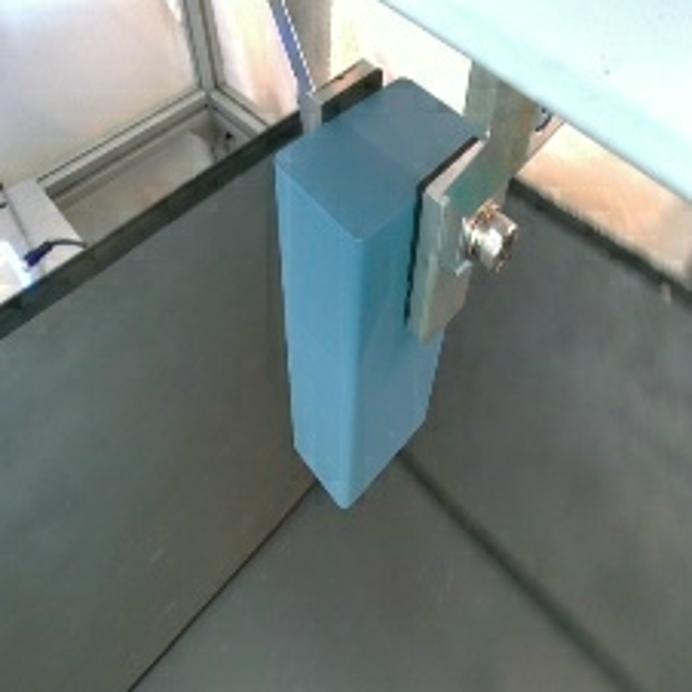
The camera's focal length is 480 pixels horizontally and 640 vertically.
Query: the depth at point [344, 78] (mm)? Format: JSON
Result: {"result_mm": 141}
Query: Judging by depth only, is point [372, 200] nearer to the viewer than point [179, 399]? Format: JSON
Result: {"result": true}
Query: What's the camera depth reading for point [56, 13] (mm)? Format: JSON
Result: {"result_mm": 725}
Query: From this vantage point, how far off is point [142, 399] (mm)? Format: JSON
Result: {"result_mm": 365}
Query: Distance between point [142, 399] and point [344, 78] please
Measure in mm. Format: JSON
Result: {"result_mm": 286}
